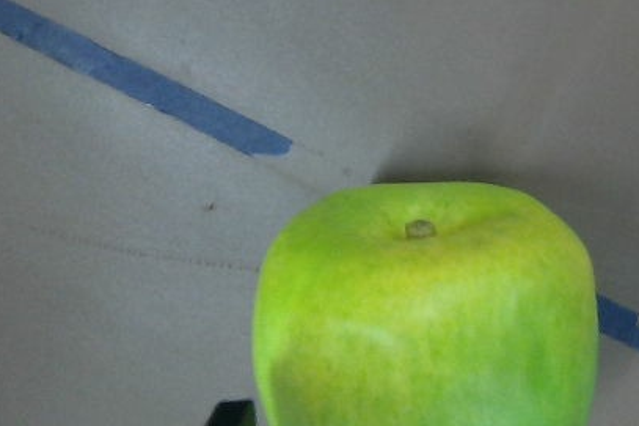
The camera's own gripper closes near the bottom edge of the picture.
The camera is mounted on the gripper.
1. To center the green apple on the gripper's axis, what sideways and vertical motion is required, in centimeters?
left by 1.1 cm, up by 2.4 cm
